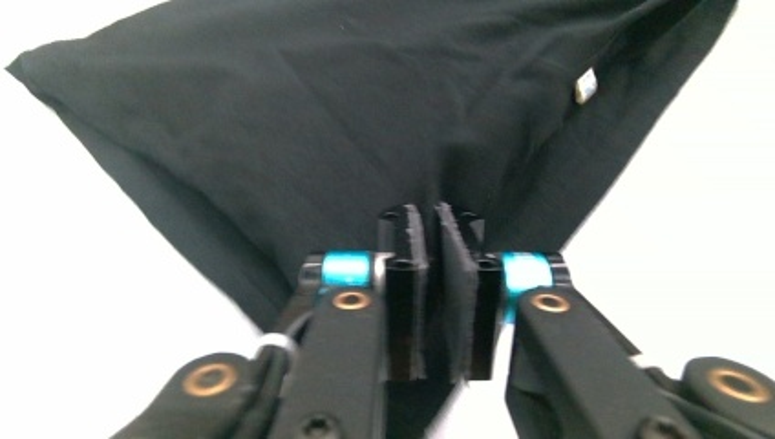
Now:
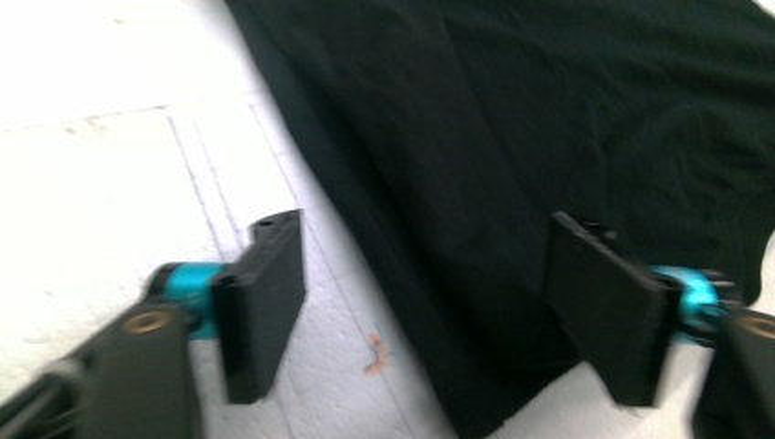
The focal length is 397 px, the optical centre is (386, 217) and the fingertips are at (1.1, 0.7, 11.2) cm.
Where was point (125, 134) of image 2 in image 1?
out of view
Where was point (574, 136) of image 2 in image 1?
[441, 115]
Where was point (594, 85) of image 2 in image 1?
[448, 60]
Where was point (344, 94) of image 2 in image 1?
[193, 173]
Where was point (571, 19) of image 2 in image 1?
[410, 2]
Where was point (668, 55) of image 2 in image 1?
[510, 4]
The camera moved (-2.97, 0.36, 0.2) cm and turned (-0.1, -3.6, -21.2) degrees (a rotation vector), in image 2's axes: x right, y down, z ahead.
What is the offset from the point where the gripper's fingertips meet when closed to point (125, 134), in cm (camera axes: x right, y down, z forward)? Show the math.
Same point in image 1: out of view, so can't triangulate
Depth ≈ 12.3 cm
Right of the camera = (x − centre x) × depth / focal length = (125 − 386) × 12.3 / 397 = -8.1 cm
Down from the camera = (y − centre y) × depth / focal length = (134 − 217) × 12.3 / 397 = -2.6 cm
From the fingertips = (right, down, depth) − fingertips = (-8.1, -2.6, 12.3) − (1.1, 0.7, 11.2) = (-9.2, -3.3, 1.1) cm
Would the fingertips close on that exact spot? no
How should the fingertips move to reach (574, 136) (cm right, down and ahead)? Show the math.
Same point in image 1: (441, 115)
Lens distortion: small
Without the rotation = (441, 115) rotated by (0.1, 3.6, 21.2) degrees = (500, 145)
Disparity in x = 500 − 574 = -74 px
Pixels from centre = 500 − 386 = 114 px
Depth = (focal length × move right − pixels from centre × move ahead) / disparity = (397 × (-2.97) − 114 × 0.2) / (-74) = (-1179.09 − 22.8) / (-74) = -1201.89 / (-74) = 16.2 cm
Right of the camera ≈ 7.8 cm
Down from the camera ≈ -3.4 cm
From the fingertips = (right, down, depth) − fingertips = (7.8, -3.4, 16.2) − (1.1, 0.7, 11.2) = (6.7, -4.1, 5.0) cm
Would the fingertips close on that exact spot? no
